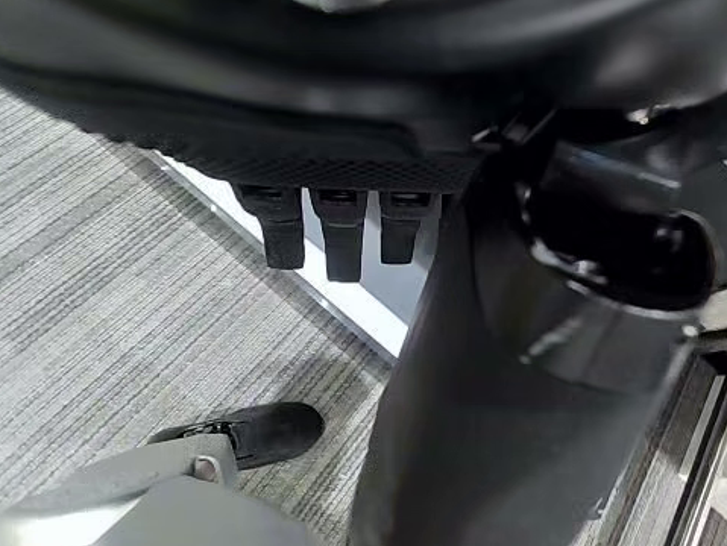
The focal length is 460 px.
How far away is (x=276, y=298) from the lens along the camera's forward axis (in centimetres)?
64.3

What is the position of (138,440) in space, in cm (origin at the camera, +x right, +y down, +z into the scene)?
(-26.0, 19.6, 56.0)

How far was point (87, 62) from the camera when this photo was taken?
56 mm

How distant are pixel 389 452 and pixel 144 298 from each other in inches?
23.11

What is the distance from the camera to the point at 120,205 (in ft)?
2.077

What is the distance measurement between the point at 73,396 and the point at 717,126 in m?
0.647

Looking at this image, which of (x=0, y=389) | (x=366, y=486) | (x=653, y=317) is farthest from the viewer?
(x=0, y=389)

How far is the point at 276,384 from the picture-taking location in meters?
0.613

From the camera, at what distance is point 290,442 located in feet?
1.861

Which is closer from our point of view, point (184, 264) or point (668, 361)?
point (668, 361)

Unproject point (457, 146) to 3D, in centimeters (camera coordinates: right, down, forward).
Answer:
(1.3, -1.8, 6.4)

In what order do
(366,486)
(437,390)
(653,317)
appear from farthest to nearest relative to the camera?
1. (366,486)
2. (437,390)
3. (653,317)

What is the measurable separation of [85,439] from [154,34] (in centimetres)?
61.6

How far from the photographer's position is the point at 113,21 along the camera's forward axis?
2.03 inches

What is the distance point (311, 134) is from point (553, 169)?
3.4 cm

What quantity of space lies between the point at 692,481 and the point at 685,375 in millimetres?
291

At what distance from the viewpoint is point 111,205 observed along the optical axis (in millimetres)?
630

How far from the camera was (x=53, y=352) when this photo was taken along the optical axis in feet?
1.859

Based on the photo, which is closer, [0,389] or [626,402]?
[626,402]

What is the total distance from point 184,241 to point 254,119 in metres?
0.617

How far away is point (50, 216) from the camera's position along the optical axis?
610 millimetres

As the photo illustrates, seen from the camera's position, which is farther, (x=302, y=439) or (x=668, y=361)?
(x=302, y=439)

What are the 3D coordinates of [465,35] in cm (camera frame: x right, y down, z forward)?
(1.1, -2.6, 5.0)
